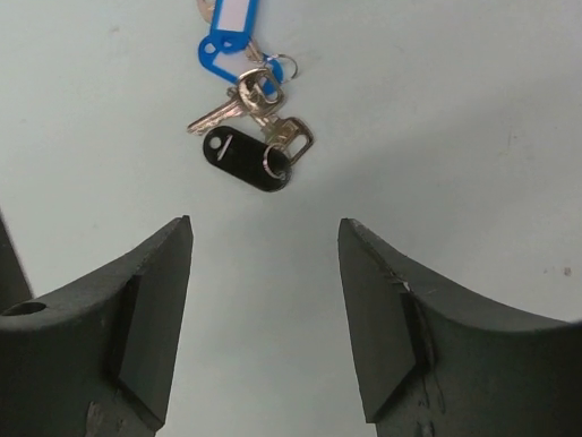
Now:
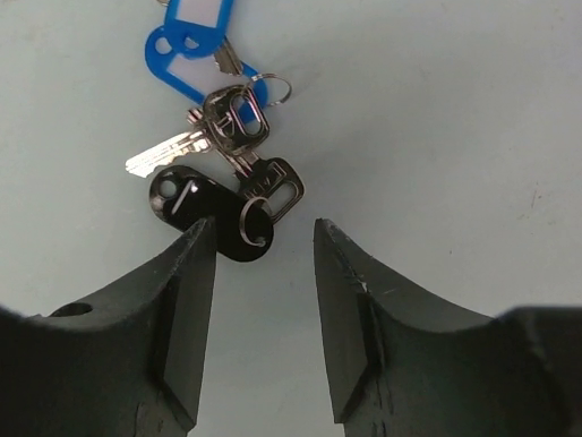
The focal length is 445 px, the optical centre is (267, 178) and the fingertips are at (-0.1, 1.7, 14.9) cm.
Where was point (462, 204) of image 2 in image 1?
[446, 145]
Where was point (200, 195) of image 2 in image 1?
[238, 146]
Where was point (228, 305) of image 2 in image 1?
[260, 225]
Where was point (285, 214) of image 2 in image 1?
[301, 157]
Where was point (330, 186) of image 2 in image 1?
[334, 135]
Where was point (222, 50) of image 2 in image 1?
[248, 46]
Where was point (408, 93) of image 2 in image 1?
[390, 64]
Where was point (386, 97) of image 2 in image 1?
[373, 69]
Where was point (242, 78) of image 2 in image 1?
[264, 64]
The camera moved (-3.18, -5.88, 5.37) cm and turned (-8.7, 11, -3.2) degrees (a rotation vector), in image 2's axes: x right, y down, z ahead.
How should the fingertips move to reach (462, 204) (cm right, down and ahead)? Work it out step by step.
Match in image 1: (446, 145)
Lens distortion: small
Corrected for the turn = (446, 145) rotated by (8.7, -11, 3.2) degrees = (359, 87)
Shift in y = 87 - 204 = -117 px
Pixels from centre = 87 - 178 = -91 px
Depth = (focal length × move down - pixels from centre × move ahead) / shift = (445 × (-5.88) - (-91) × 5.37) / (-117) = (-2616.6 - (-488.67)) / (-117) = -2127.93 / (-117) = 18.2 cm
Right of the camera = (x - centre x) × depth / focal length = (462 - 267) × 18.2 / 445 = 8.0 cm
Down from the camera = (y - centre y) × depth / focal length = (204 - 178) × 18.2 / 445 = 1.1 cm
Offset = (right, down, depth) - fingertips = (8.0, 1.1, 18.2) - (-0.1, 1.7, 14.9) = (8.1, -0.6, 3.3) cm
Would the fingertips close on that exact spot? no
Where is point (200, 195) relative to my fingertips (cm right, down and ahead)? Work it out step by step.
Match in image 1: (238, 146)
Lens distortion: small
Corrected for the turn = (238, 146) rotated by (8.7, -11, 3.2) degrees = (152, 70)
Shift in y = 70 - 195 = -125 px
Pixels from centre = 70 - 178 = -108 px
Depth = (focal length × move down - pixels from centre × move ahead) / shift = (445 × (-5.88) - (-108) × 5.37) / (-125) = (-2616.6 - (-579.96)) / (-125) = -2036.64 / (-125) = 16.3 cm
Right of the camera = (x - centre x) × depth / focal length = (200 - 267) × 16.3 / 445 = -2.5 cm
Down from the camera = (y - centre y) × depth / focal length = (195 - 178) × 16.3 / 445 = 0.6 cm
Offset = (right, down, depth) - fingertips = (-2.5, 0.6, 16.3) - (-0.1, 1.7, 14.9) = (-2.4, -1.1, 1.4) cm
Would the fingertips close on that exact spot? no
